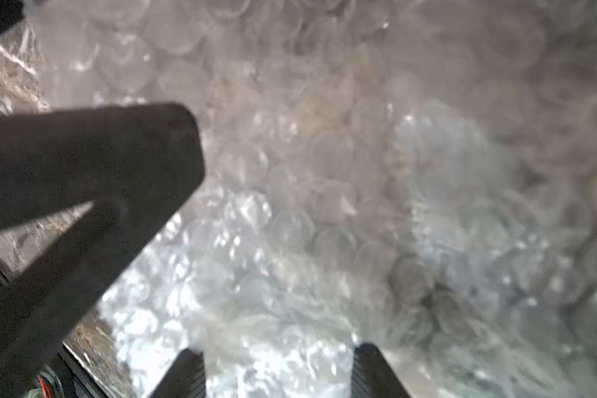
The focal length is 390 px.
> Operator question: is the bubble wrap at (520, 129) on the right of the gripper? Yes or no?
yes
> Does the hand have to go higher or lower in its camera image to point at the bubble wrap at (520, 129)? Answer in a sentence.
From the wrist cam's viewpoint, getting the tool on the bubble wrap at (520, 129) means going up.
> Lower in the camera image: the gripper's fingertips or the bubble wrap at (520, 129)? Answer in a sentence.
In the camera image, the gripper's fingertips appear lower than the bubble wrap at (520, 129).
